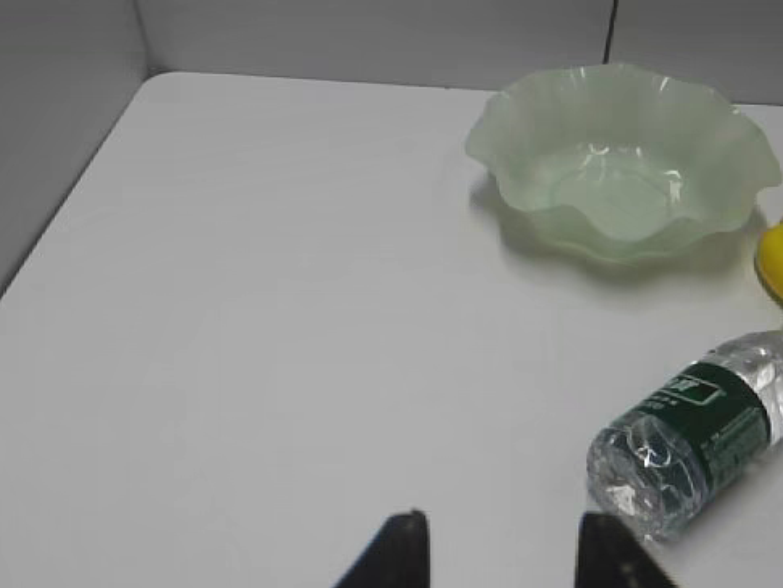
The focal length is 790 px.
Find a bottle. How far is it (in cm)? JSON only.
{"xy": [708, 424], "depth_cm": 37.8}
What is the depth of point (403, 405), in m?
0.452
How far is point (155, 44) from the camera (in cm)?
67.8
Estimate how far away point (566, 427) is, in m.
0.445
